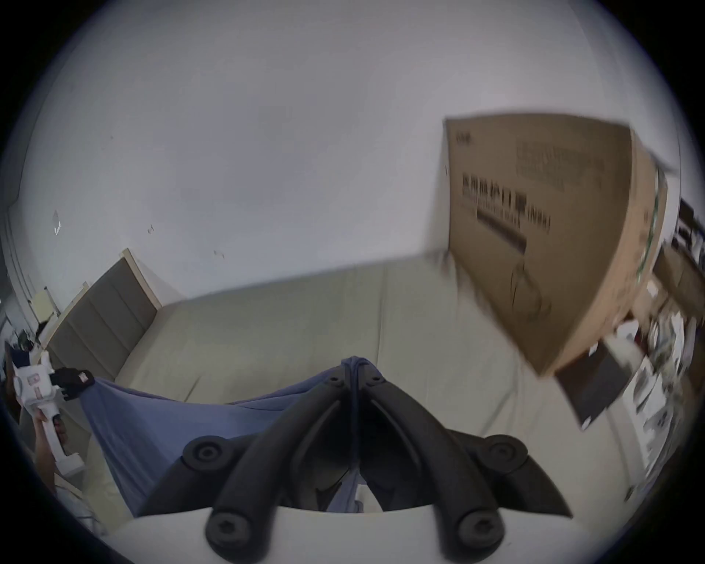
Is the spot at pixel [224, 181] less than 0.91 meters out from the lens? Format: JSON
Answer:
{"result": true}
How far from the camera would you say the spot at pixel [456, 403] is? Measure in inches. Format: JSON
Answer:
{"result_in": 13.0}
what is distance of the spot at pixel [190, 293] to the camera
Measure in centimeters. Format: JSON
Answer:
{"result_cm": 84.6}
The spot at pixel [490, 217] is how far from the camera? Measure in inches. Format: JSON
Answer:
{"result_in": 18.6}
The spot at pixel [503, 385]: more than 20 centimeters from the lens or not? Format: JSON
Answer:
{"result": true}
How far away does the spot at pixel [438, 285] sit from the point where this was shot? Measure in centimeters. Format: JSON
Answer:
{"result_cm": 63.1}
